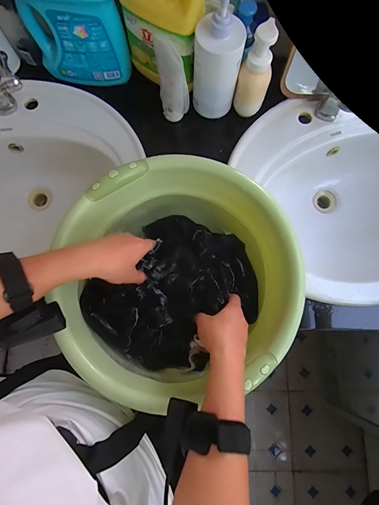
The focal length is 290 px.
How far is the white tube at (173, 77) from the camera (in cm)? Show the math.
Edges: (165, 36), (175, 122)
Physical span ≈ 16.3 cm
Span in pixels = √((175 − 165)² + (122 − 36)²) = 87 px
Distance = focal length × physical span ÷ span in pixels = 290 × 16.3 ÷ 87 = 54.3 cm
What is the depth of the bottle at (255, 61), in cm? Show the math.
Edges: (270, 17), (245, 117)
Physical span ≈ 19.0 cm
Span in pixels = √((270 − 245)² + (117 − 17)²) = 103 px
Distance = focal length × physical span ÷ span in pixels = 290 × 19.0 ÷ 103 = 53.5 cm
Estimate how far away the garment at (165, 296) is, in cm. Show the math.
Edges: (119, 353), (238, 238)
Physical span ≈ 26.8 cm
Span in pixels = √((238 − 119)² + (353 − 238)²) = 165 px
Distance = focal length × physical span ÷ span in pixels = 290 × 26.8 ÷ 165 = 47.1 cm
